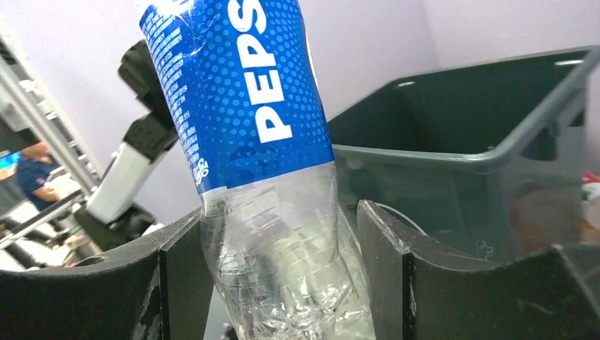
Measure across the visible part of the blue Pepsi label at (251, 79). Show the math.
Physical size: about 5.4 cm
Endpoints: (168, 101), (310, 64)
Size in pixels = sqrt((310 - 168)^2 + (101 - 64)^2) = 147 px
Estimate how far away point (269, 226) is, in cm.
10.3
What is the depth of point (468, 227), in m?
0.309
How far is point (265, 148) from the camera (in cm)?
10.2
